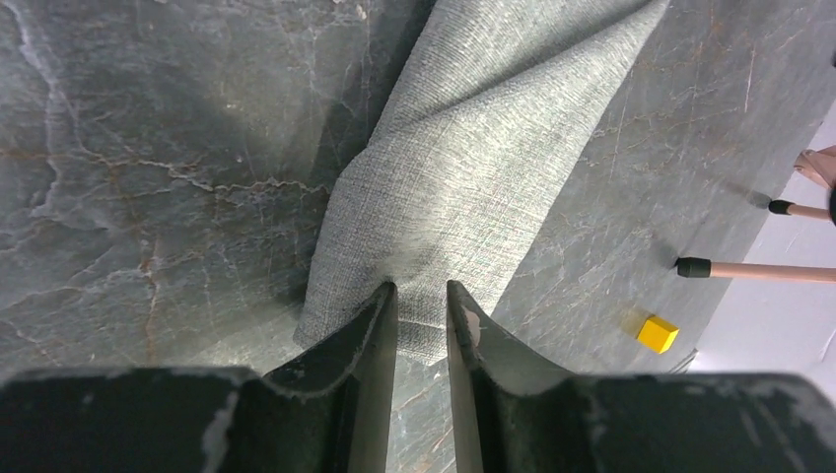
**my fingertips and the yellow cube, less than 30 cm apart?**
no

